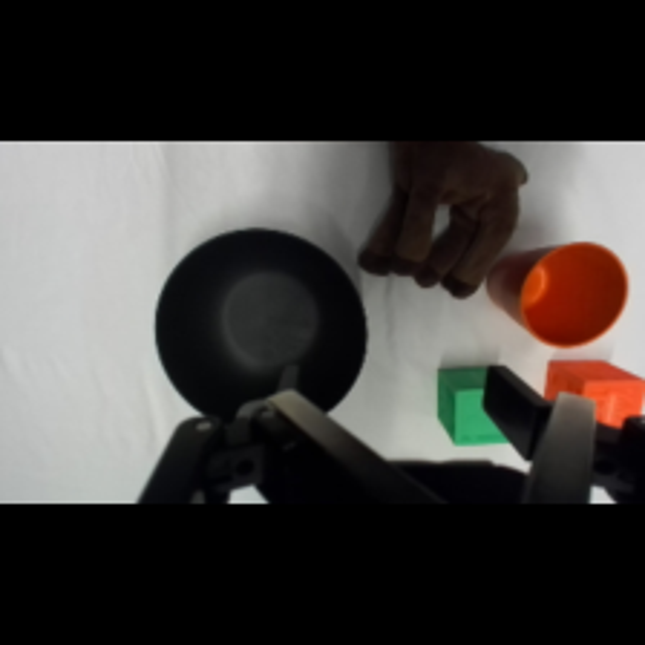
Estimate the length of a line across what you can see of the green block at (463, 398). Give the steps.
Physical size ≈ 7.0 cm
Edge pixels: (455, 371), (478, 445)
Size in the image = √((478 − 455)² + (445 − 371)²) = 77 px
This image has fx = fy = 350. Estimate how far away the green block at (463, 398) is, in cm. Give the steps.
Distance = focal length × physical size / size in the image = 350 × 7.0 / 77 = 31.8 cm
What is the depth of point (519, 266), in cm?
28.0
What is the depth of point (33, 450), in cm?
39.0
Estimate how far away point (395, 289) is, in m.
0.342
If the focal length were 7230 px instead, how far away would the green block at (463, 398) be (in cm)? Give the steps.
Distance = focal length × physical size / size in the image = 7230 × 7.0 / 77 = 657.3 cm
